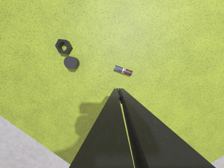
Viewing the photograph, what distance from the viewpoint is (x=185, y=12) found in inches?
8.37

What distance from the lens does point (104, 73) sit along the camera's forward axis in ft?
0.80

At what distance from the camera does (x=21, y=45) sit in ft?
0.74

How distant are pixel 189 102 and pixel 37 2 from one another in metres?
0.49

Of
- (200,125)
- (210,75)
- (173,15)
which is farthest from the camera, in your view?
(200,125)

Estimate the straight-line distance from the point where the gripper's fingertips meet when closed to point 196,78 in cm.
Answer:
26.1

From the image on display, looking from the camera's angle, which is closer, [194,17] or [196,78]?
[194,17]

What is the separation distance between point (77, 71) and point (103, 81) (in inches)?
3.09

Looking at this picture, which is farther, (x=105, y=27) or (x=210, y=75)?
(x=210, y=75)

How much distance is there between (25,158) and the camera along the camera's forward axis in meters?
1.22

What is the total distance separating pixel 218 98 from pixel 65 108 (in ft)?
1.55

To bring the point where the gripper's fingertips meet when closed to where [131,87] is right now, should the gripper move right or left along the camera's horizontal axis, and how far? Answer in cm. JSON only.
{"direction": "right", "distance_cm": 4.6}

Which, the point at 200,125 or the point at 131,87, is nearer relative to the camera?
the point at 131,87

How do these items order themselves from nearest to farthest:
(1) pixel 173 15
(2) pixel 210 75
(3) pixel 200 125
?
(1) pixel 173 15, (2) pixel 210 75, (3) pixel 200 125

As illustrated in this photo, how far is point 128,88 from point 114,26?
6.61 inches

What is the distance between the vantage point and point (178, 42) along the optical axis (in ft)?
0.75

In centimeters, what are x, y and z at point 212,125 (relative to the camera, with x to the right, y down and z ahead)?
(33.2, 13.7, 28.5)

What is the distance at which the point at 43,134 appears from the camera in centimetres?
28.7

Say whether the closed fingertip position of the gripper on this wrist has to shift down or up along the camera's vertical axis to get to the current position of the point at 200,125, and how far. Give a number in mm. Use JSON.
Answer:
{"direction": "down", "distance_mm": 124}

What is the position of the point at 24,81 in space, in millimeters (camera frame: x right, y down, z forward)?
(-251, -8, 247)

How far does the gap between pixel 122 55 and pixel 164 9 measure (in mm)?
146

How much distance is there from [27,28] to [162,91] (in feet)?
1.31

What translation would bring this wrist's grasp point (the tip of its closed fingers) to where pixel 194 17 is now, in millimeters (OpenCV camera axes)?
(196, -178, 76)

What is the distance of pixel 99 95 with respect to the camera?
0.26m

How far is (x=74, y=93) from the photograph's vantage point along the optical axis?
256 millimetres

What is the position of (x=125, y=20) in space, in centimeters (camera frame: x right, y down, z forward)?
(3.3, -15.8, 21.5)

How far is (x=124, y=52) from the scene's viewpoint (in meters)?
0.23
